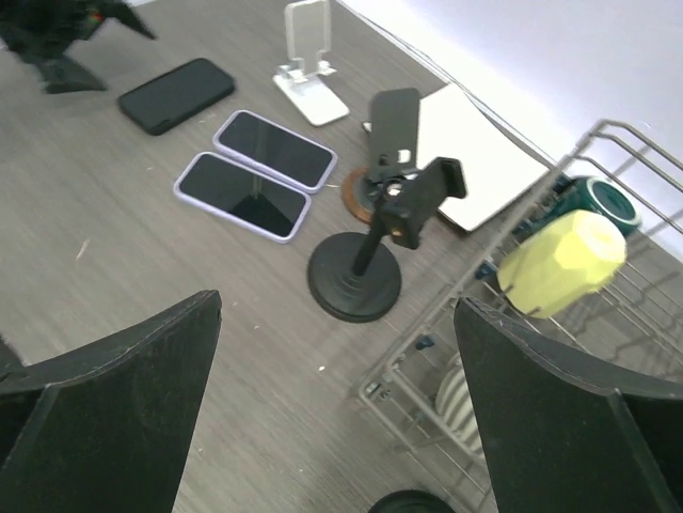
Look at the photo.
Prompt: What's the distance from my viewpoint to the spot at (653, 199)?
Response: Roughly 25.4 inches.

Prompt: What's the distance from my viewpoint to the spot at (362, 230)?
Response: Roughly 20.7 inches.

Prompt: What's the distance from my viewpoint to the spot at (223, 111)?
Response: Roughly 22.4 inches.

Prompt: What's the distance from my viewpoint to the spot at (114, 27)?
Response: Roughly 23.6 inches.

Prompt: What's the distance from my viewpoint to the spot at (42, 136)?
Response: Roughly 19.2 inches.

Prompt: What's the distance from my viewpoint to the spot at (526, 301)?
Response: Roughly 17.7 inches.

